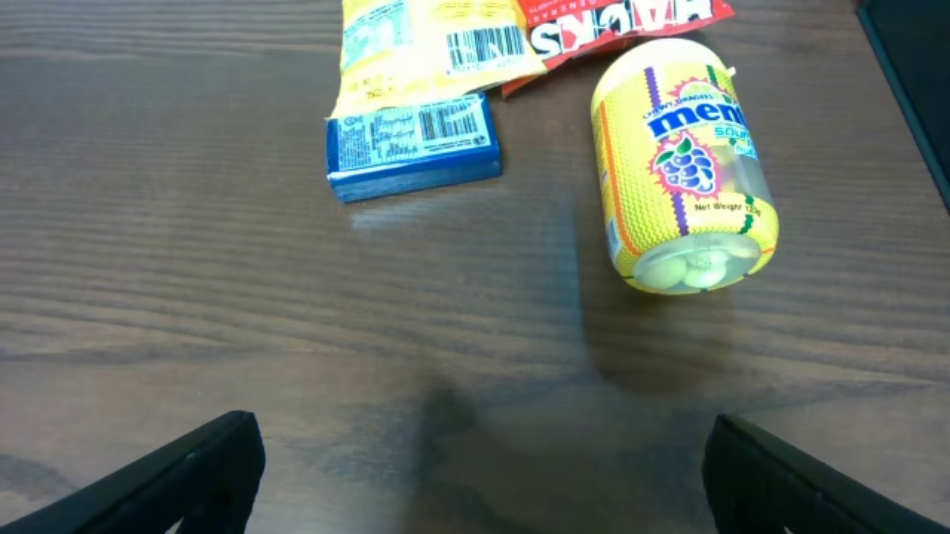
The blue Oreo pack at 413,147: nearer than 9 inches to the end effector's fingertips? Yes.
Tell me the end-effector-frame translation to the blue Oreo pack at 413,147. 1.1 inches to the left; 1.0 inches up; 5.7 inches forward.
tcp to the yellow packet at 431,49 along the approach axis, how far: 7.4 inches.
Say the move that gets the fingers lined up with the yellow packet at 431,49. 0.9 inches to the left; 2.5 inches up.
